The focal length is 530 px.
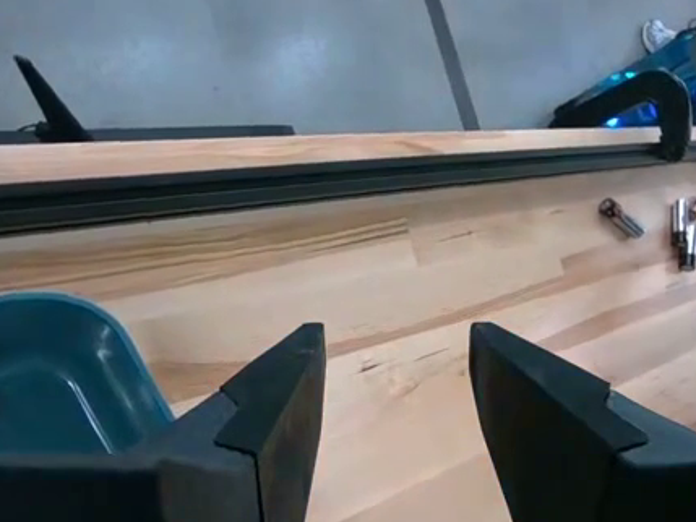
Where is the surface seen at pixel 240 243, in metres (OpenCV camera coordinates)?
(-0.061, -0.010, 0.301)

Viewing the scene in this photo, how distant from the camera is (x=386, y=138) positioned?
361 mm

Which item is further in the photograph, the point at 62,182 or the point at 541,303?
the point at 541,303

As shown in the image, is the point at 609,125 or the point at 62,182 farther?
the point at 609,125

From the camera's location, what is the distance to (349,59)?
1498mm

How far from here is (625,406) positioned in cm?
7.0

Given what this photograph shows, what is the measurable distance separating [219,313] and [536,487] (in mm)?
231

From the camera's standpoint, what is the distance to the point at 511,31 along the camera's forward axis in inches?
74.69

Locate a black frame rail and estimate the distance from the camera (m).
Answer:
(323, 190), 0.326 m

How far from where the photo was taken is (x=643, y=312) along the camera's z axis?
1.540ft

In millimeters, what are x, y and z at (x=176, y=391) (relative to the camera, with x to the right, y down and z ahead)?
(-87, 66, 267)

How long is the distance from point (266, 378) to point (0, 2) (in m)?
1.351

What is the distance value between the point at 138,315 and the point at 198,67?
1144 millimetres

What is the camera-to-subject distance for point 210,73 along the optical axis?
1.277 m

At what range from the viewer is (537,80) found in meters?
1.906

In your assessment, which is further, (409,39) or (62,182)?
(409,39)

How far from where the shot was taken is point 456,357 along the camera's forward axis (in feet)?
1.170

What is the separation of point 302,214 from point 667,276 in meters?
0.383
